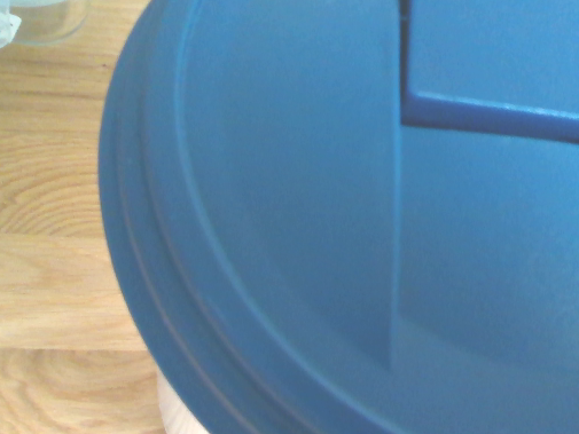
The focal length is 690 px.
Query: The spot at (99,432) and the spot at (33,133): distance?
[A] 72 mm
[B] 143 mm
Result: B
Query: Give me the difference in range between the spot at (80,112) and the spot at (9,316), the first being farther.
[A] 101 mm
[B] 47 mm
Result: B
Query: So how far away from us is the spot at (68,96) in this picture?
[A] 349 mm
[B] 177 mm
[C] 687 mm
[D] 90 mm
Result: A
Query: How far into the scene is the spot at (99,432), counting from the camera?
[A] 1663 mm
[B] 289 mm
[C] 517 mm
[D] 928 mm
Result: B
Query: How far into the scene is the spot at (33,133), counting from the camera?
[A] 337 mm
[B] 492 mm
Result: A
Query: Find the distance between the spot at (24,241) and the camera.
[A] 315 mm
[B] 157 mm
[C] 78 mm
[D] 631 mm
Result: A
Query: For this image, determine the depth of the spot at (56,230).
[A] 320 mm
[B] 1291 mm
[C] 811 mm
[D] 509 mm
Result: A
